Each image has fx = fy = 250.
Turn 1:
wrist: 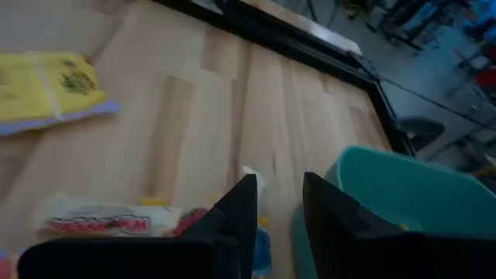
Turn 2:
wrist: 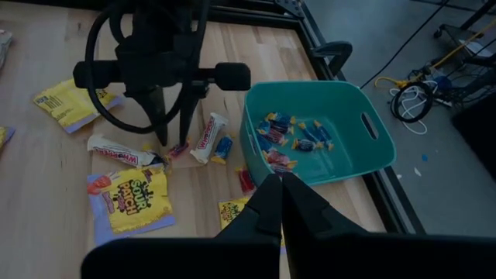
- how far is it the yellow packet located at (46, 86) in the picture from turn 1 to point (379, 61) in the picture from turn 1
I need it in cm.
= 353
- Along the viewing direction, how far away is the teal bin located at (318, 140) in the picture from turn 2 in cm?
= 41
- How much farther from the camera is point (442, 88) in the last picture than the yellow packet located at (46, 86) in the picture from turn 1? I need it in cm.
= 193
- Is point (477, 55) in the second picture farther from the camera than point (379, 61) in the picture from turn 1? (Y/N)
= N
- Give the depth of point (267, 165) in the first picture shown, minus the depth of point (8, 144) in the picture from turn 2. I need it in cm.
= -4
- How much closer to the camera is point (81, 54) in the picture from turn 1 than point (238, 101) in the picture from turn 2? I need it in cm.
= 19
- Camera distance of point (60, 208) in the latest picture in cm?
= 27
